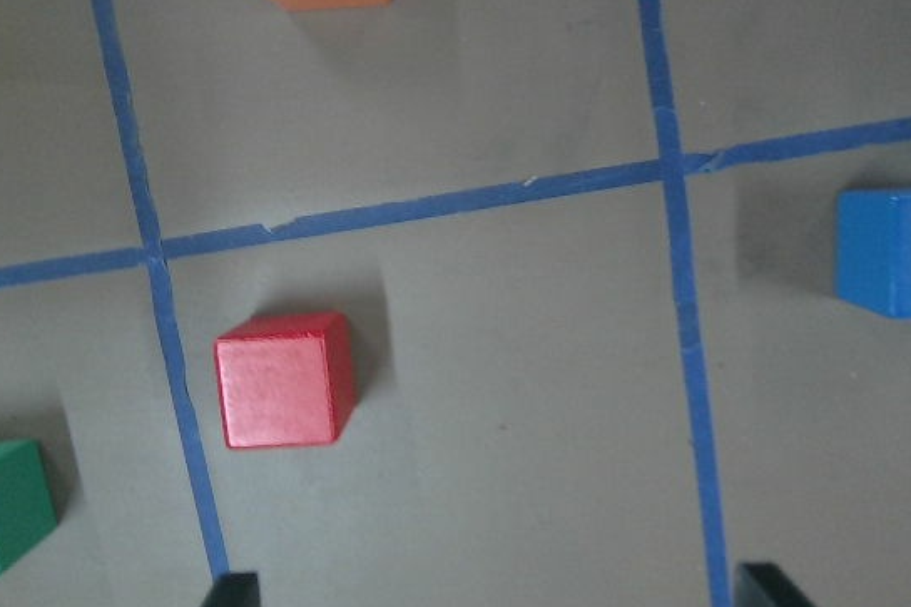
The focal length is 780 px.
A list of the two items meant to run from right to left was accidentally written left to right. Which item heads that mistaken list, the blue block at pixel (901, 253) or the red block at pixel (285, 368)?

The red block.

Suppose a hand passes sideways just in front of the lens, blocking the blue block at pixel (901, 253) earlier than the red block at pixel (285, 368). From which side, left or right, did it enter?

Right.

